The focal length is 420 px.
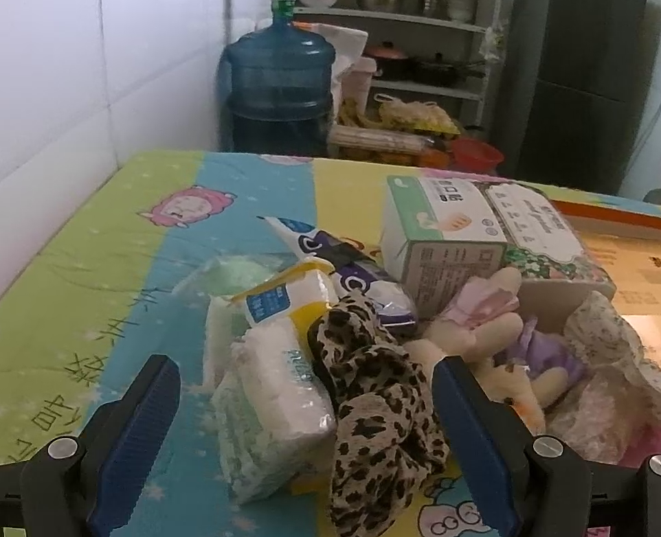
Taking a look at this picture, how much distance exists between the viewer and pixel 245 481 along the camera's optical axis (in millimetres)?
161

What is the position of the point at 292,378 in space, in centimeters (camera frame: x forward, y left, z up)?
(15.2, 1.4, -4.0)

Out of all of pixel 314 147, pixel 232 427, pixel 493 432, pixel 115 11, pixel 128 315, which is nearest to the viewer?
pixel 493 432

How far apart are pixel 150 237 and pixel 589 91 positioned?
2.094 m

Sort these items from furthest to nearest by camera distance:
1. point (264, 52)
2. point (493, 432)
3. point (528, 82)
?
point (528, 82) → point (264, 52) → point (493, 432)

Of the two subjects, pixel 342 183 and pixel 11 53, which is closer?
pixel 11 53

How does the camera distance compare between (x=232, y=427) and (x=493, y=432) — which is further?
(x=232, y=427)

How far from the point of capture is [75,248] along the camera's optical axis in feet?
1.060

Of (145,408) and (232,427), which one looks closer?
(145,408)

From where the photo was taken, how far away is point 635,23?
1382 millimetres

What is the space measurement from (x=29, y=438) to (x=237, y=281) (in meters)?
0.156

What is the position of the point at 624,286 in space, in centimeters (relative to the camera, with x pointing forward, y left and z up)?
(32.1, -26.9, -1.9)

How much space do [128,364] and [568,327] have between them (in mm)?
277

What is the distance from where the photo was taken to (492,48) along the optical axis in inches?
66.50

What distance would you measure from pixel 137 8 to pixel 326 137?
670 millimetres

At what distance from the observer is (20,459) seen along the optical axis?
168 mm

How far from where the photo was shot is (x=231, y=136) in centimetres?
106.6

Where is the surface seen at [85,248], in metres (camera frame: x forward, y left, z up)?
(0.324, 0.212, 0.015)

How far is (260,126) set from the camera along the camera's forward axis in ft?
3.291

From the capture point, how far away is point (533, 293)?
0.243 m

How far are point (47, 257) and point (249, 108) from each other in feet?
2.536

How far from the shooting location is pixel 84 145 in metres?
0.398

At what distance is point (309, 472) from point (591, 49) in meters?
2.141
